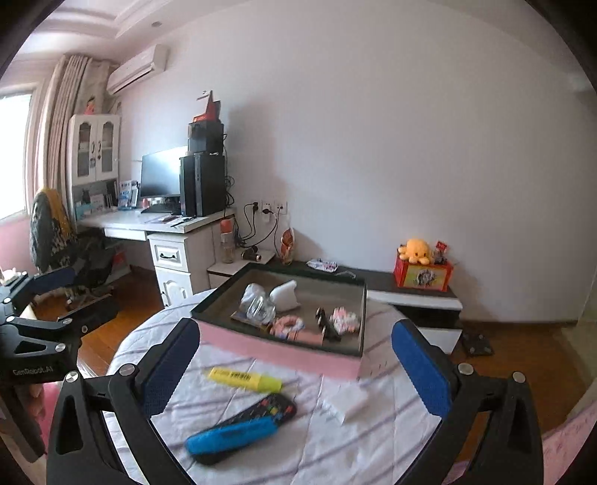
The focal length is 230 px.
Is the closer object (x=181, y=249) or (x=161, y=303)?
(x=181, y=249)

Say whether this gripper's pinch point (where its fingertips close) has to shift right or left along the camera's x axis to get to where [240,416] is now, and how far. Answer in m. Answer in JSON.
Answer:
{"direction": "left", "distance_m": 0.064}

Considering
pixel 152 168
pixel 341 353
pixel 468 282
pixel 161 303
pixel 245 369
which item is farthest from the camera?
pixel 161 303

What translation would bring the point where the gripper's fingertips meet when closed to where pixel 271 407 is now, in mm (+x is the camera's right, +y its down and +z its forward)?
(-29, 149, 107)

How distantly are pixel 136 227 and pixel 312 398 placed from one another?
1334mm

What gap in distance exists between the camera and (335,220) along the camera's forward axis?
136.6 cm

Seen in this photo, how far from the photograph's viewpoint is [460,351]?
44.41 inches

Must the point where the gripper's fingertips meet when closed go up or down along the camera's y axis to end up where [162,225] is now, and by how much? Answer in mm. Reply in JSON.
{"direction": "up", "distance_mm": 193}

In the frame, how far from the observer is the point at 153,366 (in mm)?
65

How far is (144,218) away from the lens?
126.2cm

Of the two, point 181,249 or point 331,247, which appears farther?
point 331,247

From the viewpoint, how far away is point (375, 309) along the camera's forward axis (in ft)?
1.50

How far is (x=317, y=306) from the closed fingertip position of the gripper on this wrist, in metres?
0.35

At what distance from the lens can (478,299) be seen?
4.106 ft

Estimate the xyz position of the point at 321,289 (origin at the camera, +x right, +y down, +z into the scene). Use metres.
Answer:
(0.062, 0.076, 0.507)

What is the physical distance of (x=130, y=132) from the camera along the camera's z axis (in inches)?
61.10

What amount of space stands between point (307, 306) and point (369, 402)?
0.808 ft

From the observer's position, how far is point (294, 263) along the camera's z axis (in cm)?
144.9

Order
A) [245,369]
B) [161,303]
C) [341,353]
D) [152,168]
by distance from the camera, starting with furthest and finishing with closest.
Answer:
[161,303] > [152,168] > [245,369] > [341,353]

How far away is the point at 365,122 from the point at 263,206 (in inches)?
32.64

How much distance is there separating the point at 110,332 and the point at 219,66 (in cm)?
206.3

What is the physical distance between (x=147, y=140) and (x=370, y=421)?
2.26m

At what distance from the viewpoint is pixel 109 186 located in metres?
1.73

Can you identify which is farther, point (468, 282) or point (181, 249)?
point (468, 282)

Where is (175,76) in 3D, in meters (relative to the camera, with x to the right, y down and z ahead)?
(-0.988, -1.494, 1.284)

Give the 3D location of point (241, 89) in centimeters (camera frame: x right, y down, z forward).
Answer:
(-35.3, -112.3, 123.1)

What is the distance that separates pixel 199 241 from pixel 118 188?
1.51m
